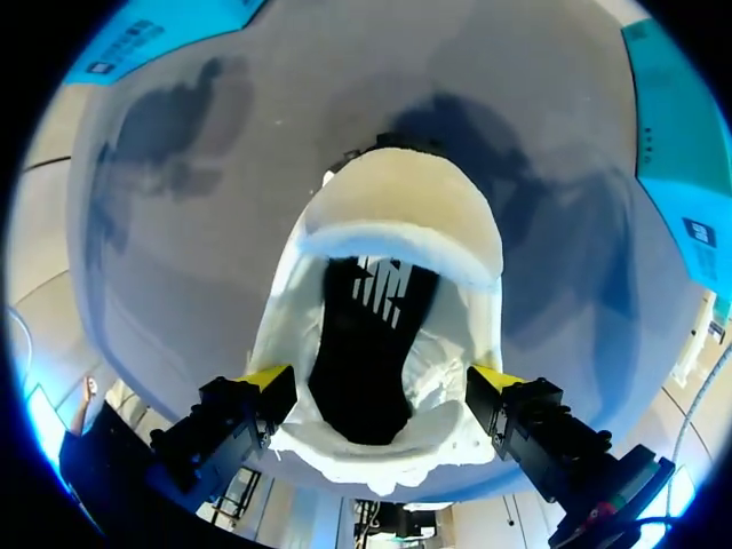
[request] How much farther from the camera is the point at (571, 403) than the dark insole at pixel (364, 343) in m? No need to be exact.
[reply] 0.09 m
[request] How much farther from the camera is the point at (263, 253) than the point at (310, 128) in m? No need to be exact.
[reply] 0.03 m
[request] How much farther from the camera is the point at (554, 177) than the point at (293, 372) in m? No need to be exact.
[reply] 0.03 m
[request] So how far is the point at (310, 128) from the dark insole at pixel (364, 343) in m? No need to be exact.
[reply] 0.14 m
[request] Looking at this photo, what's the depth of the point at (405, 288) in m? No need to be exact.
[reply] 0.13 m
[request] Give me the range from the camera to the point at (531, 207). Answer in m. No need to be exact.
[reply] 0.15 m
